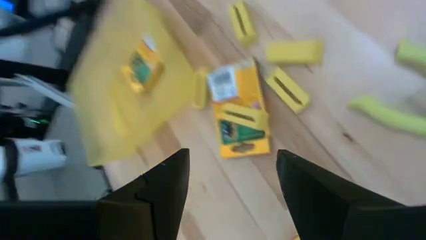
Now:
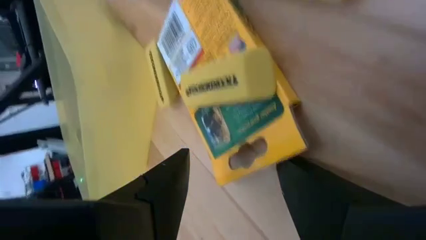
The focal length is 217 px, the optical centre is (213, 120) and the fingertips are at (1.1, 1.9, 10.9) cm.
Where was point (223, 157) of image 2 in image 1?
[229, 146]
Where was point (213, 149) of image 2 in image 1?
[224, 140]
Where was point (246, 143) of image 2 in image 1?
[245, 143]
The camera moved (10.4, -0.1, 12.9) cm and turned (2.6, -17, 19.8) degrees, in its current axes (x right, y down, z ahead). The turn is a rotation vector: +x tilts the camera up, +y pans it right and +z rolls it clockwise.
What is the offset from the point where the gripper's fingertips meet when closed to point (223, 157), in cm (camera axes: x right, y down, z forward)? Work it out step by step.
In image 1: (229, 146)
Lens distortion: small
With the camera's turn undone = (229, 146) rotated by (-2.6, 17, -19.8) degrees = (307, 139)
Disparity in x = 307 - 223 = 84 px
Pixels from centre = 307 - 213 = 94 px
Depth = (focal length · move right - pixels from centre · move ahead) / disparity = (217 · 10.4 - 94 · 12.9) / 84 = (2256.8 - 1212.6) / 84 = 1044.2 / 84 = 12.4 cm
Right of the camera = (x - centre x) · depth / focal length = (223 - 213) · 12.4 / 217 = 0.6 cm
Down from the camera = (y - centre y) · depth / focal length = (157 - 120) · 12.4 / 217 = 2.1 cm
From the fingertips = (right, down, depth) - fingertips = (0.6, 2.1, 12.4) - (1.1, 1.9, 10.9) = (-0.5, 0.2, 1.5) cm
Between the fingers? maybe
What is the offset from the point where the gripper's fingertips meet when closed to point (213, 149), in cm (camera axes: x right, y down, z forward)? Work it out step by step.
In image 1: (224, 140)
Lens distortion: small
With the camera's turn undone = (224, 140) rotated by (-2.6, 17, -19.8) degrees = (299, 135)
Disparity in x = 299 - 213 = 86 px
Pixels from centre = 299 - 213 = 86 px
Depth = (focal length · move right - pixels from centre · move ahead) / disparity = (217 · 10.4 - 86 · 12.9) / 86 = (2256.8 - 1109.4) / 86 = 1147.4 / 86 = 13.3 cm
Right of the camera = (x - centre x) · depth / focal length = (213 - 213) · 13.3 / 217 = 0.0 cm
Down from the camera = (y - centre y) · depth / focal length = (149 - 120) · 13.3 / 217 = 1.8 cm
From the fingertips = (right, down, depth) - fingertips = (0.0, 1.8, 13.3) - (1.1, 1.9, 10.9) = (-1.1, -0.1, 2.4) cm
Between the fingers? no
